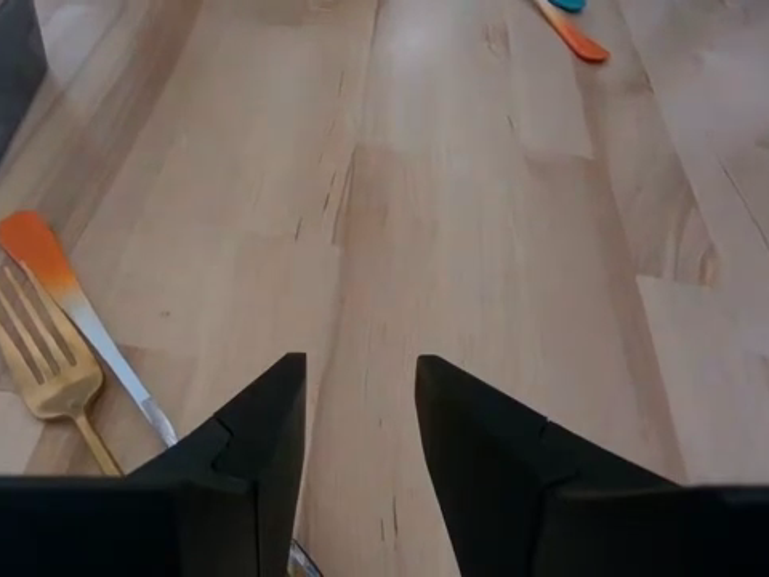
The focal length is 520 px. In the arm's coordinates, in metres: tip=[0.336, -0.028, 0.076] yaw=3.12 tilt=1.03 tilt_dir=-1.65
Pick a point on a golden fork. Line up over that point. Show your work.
Golden fork: pixel (56, 390)
Spot straight below the gripper: (329, 502)
Error right in the picture ≈ -0.098 m
Error up in the picture ≈ 0.035 m
Picture right, in the arm's axes = (cos(yaw), sin(yaw)) = (cos(3.12), sin(3.12)) = (-1.000, 0.022)
Picture up, in the arm's axes = (-sin(yaw), cos(yaw)) = (-0.022, -1.000)
Move = error right · picture right + error up · picture up = -0.098 · (-1.000, 0.022) + 0.035 · (-0.022, -1.000) = (0.097, -0.037) m
New position = tip + move = (0.336, -0.028) + (0.097, -0.037) = (0.433, -0.065) m
Length of the move = √(0.097² + (-0.037)²) = 0.104 m
Lined up to begin with (within 0.02 m)? 0.104 ≥ 0.02, so no
